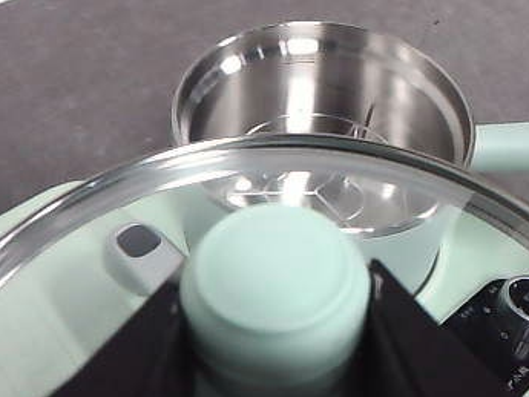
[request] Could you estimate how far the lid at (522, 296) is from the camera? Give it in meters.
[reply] ~0.361 meters.
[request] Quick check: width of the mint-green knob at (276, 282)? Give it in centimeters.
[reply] ~2.9 centimeters.
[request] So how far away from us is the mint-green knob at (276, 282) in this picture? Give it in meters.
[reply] ~0.108 meters.
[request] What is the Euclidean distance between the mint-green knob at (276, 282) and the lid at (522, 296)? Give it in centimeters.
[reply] ~29.1 centimeters.
